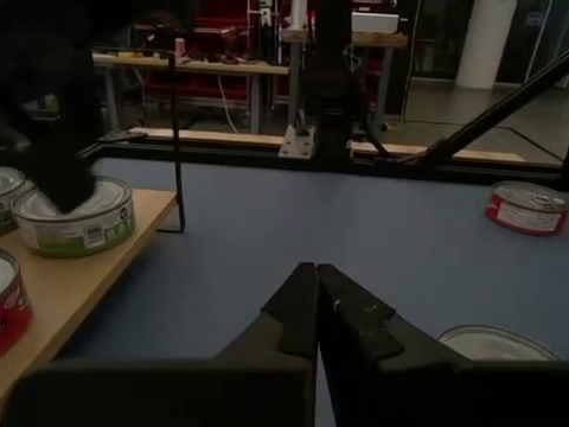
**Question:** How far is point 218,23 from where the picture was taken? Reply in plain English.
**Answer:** Point 218,23 appears at a camera distance of 319.3cm.

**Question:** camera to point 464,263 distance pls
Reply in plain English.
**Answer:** Looking through the camera, point 464,263 is about 38.0cm away.

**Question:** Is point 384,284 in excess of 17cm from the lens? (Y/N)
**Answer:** Y

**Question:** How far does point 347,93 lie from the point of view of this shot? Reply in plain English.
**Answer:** The picture puts point 347,93 at a depth of 53.3cm.

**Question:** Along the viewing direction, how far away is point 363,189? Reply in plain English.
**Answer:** Seen from the camera, point 363,189 lies at a depth of 54.1cm.

